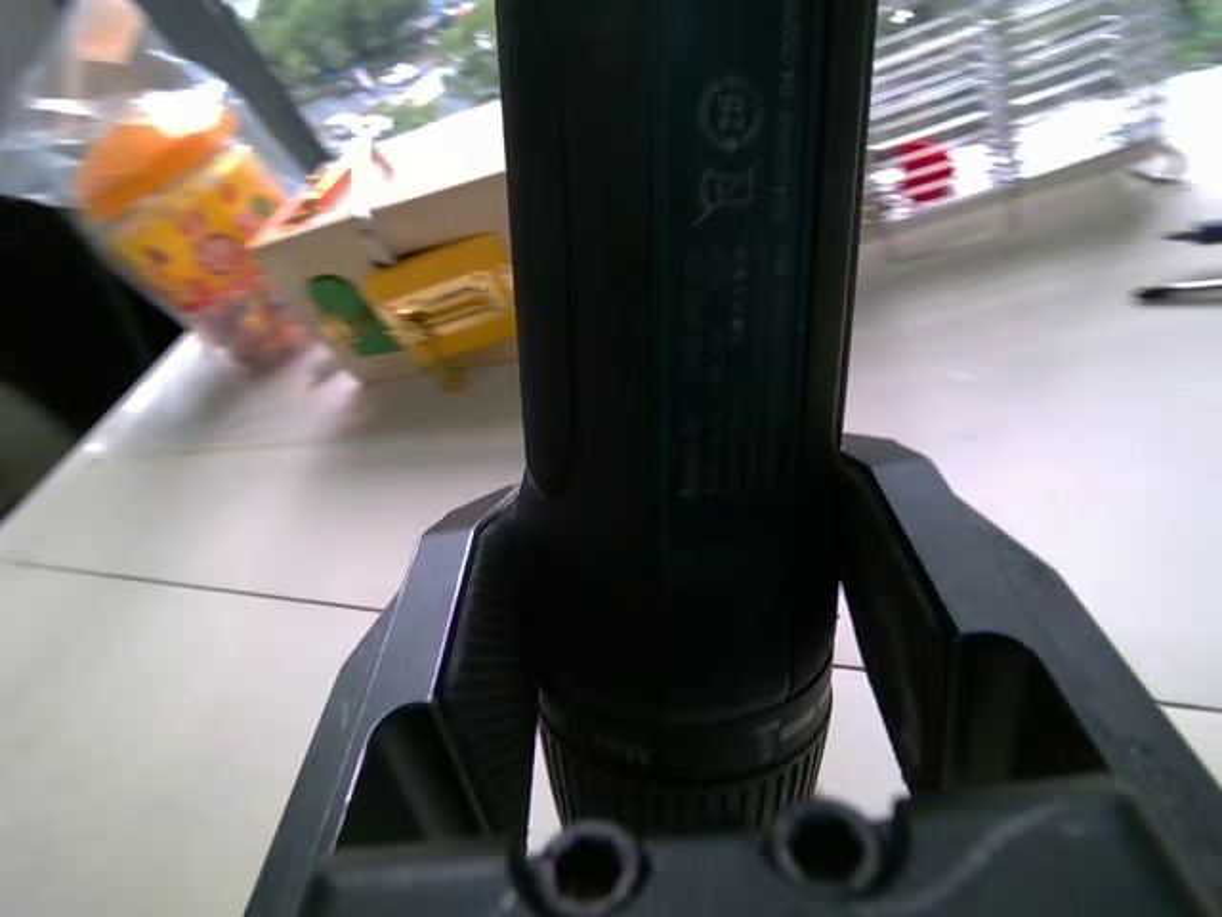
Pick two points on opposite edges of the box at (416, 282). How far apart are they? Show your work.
Real size ≈ 13.2 cm
Opposite edges: (365, 151), (454, 379)
Size in pixels = √((454 - 365)² + (379 - 151)²) = 245 px
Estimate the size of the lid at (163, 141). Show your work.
Real size ≈ 9.4 cm
Opposite edges: (81, 191), (220, 108)
Size in pixels = √((220 - 81)² + (191 - 108)²) = 162 px
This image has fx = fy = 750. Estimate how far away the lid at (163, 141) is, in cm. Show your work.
Depth = focal length · real size / size in pixels = 750 · 9.4 / 162 = 43.5 cm
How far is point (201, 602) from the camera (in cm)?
40.4
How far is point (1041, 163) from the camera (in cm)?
28.1
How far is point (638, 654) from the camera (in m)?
0.077
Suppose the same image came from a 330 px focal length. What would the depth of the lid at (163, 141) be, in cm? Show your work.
Depth = focal length · real size / size in pixels = 330 · 9.4 / 162 = 19.1 cm
